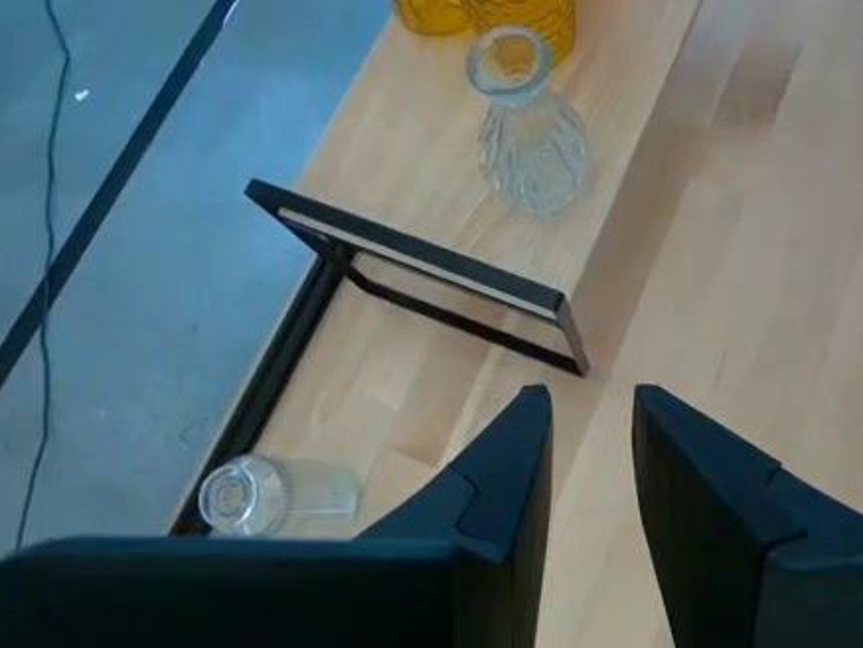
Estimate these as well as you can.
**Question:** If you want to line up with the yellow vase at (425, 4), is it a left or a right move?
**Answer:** Should be left.

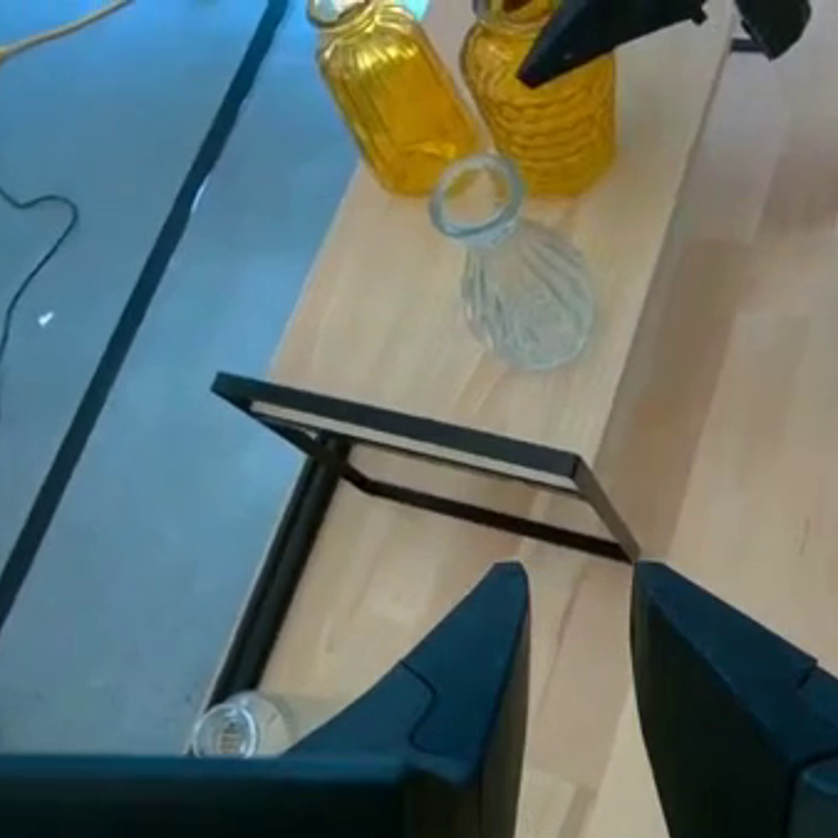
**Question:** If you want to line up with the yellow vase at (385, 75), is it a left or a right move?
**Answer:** Should be left.

